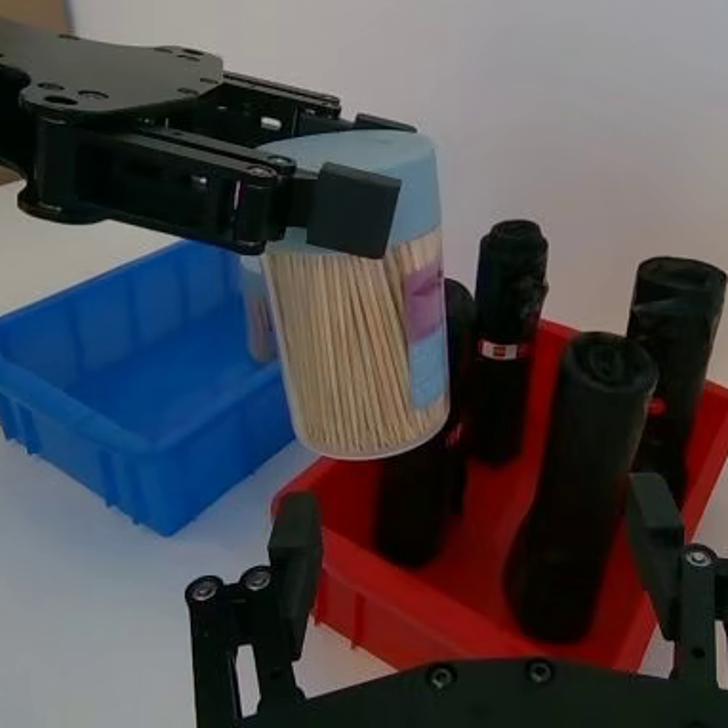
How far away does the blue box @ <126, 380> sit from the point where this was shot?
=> Roughly 536mm.
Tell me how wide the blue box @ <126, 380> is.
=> Roughly 163mm.
